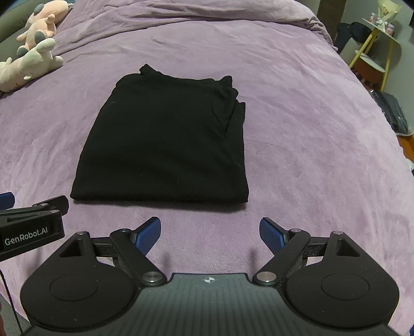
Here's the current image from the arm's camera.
What's the z-distance of the purple bedspread at x=297, y=128 from the camera? Reply in plain English.
The z-distance from the camera to the purple bedspread at x=297, y=128 is 10.7 inches.

how far away is pixel x=362, y=212 from the camera in this shot
Reply in plain English.
The z-distance from the camera to pixel x=362, y=212 is 7.6 inches.

Tell me the distance from the viewpoint to the folded black shirt at x=165, y=144. Reply in plain English.
In this image, the depth of the folded black shirt at x=165, y=144 is roughly 8.5 inches.

What distance is there between the folded black shirt at x=165, y=144 and the purple bedspread at x=297, y=128? Reply in plain English.
The folded black shirt at x=165, y=144 and the purple bedspread at x=297, y=128 are 7.8 inches apart.

Tell me how far into the scene pixel x=168, y=223 sits, measured from the camera. Reply in plain English.
The distance from the camera to pixel x=168, y=223 comes out to 7.8 inches.

What's the distance from my viewpoint to pixel x=369, y=208? Reply in plain English.
Measured from the camera, pixel x=369, y=208 is 7.7 inches away.

For this image, determine the depth of pixel x=107, y=113. Reply in plain English.
Pixel x=107, y=113 has a depth from the camera of 10.3 inches.

